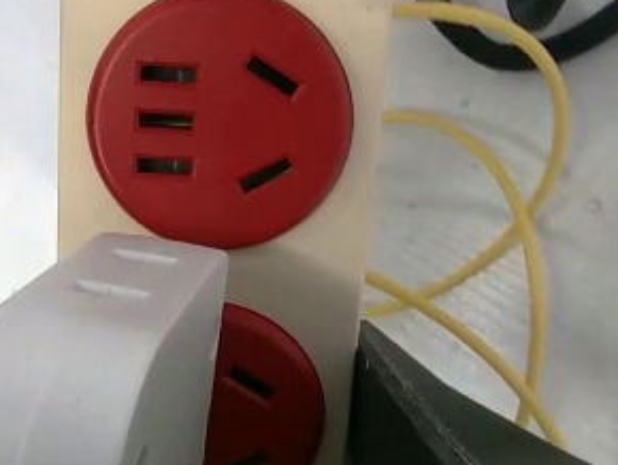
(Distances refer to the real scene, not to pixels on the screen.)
- distance from point x=241, y=444 to point x=305, y=146: 45 millimeters
- point x=105, y=380 depth value: 73 millimeters
- closer: point x=62, y=280 or point x=327, y=58: point x=62, y=280
- depth to point x=305, y=146: 115 millimeters
- point x=254, y=316 depth value: 121 millimeters
- depth reading for point x=226, y=126: 113 millimeters
